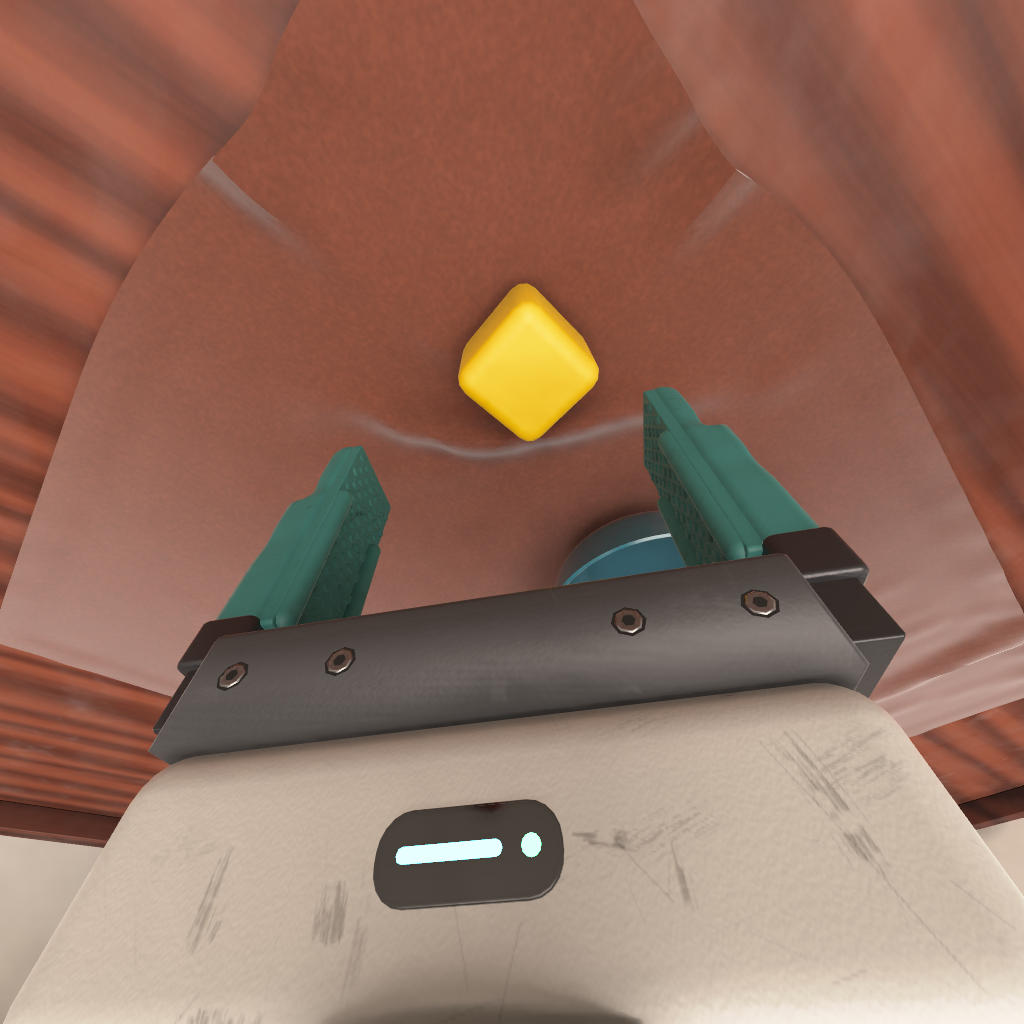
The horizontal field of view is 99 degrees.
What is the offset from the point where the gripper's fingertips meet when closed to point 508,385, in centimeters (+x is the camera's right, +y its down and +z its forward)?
(0.1, -3.5, 3.8)

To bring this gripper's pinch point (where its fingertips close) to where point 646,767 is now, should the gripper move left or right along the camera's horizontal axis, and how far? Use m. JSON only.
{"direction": "right", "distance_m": 0.016}

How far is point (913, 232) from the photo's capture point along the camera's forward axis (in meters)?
0.21

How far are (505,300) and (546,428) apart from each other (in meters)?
0.06

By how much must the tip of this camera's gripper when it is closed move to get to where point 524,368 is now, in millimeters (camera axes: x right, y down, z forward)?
(7, -41, 33)

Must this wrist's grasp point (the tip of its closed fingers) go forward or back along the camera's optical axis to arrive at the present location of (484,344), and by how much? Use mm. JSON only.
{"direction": "forward", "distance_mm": 32}

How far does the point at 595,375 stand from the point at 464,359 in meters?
0.06

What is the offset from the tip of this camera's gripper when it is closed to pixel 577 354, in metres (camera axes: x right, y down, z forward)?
(0.030, -0.047, 0.033)

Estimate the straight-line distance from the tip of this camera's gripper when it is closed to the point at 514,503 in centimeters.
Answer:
14.3

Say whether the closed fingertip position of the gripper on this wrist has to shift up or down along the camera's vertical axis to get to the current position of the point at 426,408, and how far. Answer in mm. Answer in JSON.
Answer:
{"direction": "up", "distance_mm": 39}

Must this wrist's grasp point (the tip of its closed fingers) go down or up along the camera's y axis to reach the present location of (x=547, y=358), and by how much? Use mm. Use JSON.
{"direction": "up", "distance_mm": 45}

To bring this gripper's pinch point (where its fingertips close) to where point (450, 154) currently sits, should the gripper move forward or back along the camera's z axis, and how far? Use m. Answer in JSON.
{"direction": "forward", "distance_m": 0.028}

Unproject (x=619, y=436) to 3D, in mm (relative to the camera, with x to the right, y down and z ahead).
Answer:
(66, -46, 264)

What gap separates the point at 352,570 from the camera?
126 millimetres

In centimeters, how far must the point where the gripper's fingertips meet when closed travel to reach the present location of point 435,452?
12.4

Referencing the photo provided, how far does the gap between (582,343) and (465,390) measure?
0.06 metres

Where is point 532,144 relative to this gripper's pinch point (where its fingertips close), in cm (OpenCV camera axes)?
(1.1, -13.2, 2.7)

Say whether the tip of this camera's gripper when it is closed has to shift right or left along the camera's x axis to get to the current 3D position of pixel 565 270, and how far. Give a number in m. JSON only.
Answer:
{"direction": "right", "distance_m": 0.028}

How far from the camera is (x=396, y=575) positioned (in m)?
0.34

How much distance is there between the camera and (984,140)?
7.30 inches
